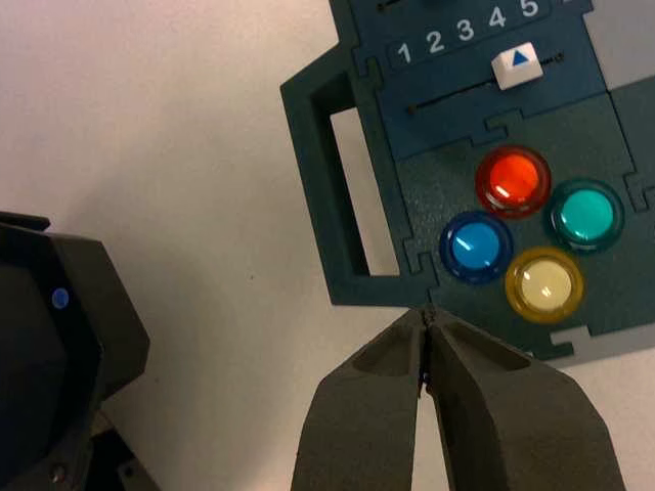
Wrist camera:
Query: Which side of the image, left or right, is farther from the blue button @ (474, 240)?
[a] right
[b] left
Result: b
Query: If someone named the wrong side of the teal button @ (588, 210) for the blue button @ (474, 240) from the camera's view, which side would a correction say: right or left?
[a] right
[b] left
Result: b
